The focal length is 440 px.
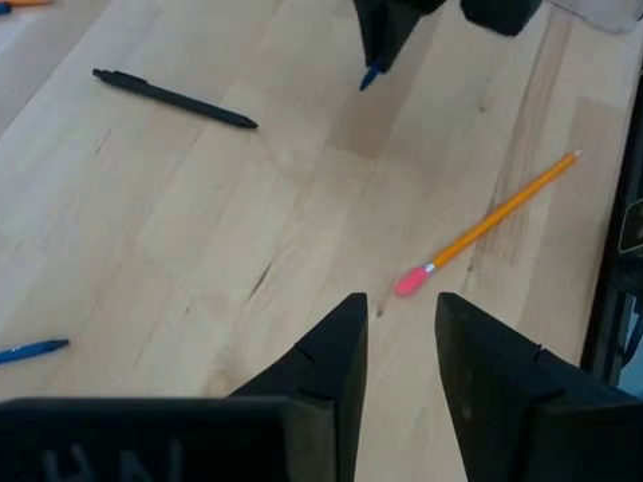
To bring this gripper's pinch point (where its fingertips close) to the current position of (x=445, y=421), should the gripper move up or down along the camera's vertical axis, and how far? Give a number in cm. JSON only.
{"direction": "down", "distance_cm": 10.0}

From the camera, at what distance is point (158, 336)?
0.306 metres

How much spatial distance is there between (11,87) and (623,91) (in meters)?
0.531

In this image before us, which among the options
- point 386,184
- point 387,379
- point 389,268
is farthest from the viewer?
point 386,184

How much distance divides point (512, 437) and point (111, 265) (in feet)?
1.041

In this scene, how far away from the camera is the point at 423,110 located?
36.6cm

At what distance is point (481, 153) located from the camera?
350mm

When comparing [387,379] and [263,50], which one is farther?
[263,50]

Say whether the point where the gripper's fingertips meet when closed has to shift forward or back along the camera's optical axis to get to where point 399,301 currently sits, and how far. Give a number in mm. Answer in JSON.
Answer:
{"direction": "forward", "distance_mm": 201}

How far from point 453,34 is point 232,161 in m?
0.237

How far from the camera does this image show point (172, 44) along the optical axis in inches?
15.54

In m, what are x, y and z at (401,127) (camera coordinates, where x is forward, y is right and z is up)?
(0.360, 0.067, 0.095)

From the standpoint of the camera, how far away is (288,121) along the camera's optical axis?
1.195ft

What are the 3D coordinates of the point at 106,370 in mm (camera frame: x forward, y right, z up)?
(299, -142, -86)

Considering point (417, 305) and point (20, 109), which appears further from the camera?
point (20, 109)

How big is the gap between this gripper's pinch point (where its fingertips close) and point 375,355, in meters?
0.198

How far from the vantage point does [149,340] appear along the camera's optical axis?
1.000 feet

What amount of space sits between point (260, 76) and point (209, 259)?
0.549 ft

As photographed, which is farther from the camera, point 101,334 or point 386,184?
point 386,184

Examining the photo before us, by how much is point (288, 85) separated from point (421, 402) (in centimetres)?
27.6

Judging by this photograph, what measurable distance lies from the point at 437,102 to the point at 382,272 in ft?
0.532

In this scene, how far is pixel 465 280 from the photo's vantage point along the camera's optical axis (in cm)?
31.3

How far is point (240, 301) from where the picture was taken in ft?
1.026

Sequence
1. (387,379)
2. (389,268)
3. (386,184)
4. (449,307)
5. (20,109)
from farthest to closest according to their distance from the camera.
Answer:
(20,109) > (386,184) > (389,268) > (387,379) > (449,307)

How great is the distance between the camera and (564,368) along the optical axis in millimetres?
65

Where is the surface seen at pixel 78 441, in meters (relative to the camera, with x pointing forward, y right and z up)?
(0.037, -0.020, -0.016)

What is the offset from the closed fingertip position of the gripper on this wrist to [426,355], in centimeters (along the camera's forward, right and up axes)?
(18.8, 5.3, -6.0)
